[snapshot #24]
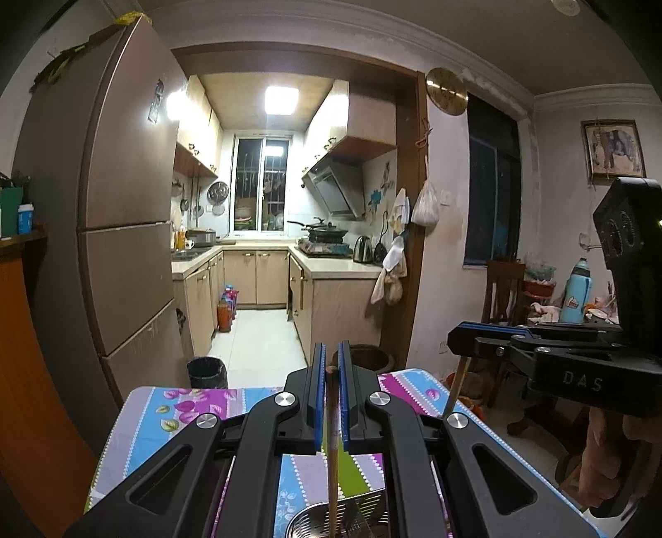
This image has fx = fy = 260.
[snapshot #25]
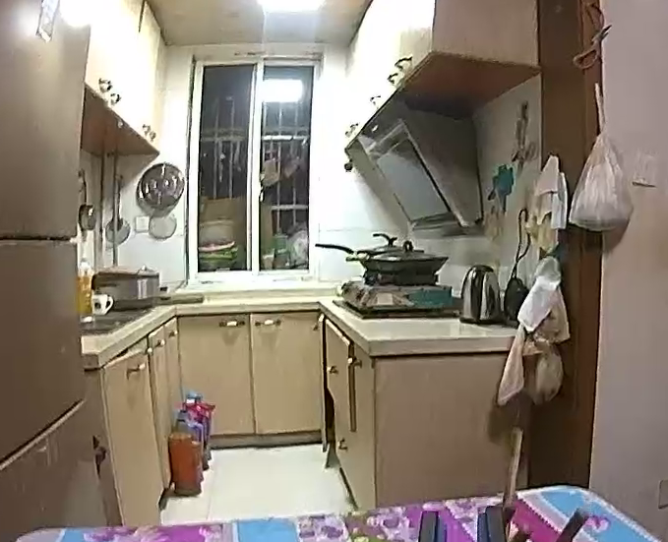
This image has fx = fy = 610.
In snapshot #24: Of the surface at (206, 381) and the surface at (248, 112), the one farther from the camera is the surface at (248, 112).
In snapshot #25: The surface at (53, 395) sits 109cm from the camera.
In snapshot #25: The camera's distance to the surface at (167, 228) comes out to 352cm.
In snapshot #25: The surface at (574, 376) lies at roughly 159cm from the camera.
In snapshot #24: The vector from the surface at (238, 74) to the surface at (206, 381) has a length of 224cm.
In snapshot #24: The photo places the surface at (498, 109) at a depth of 145cm.
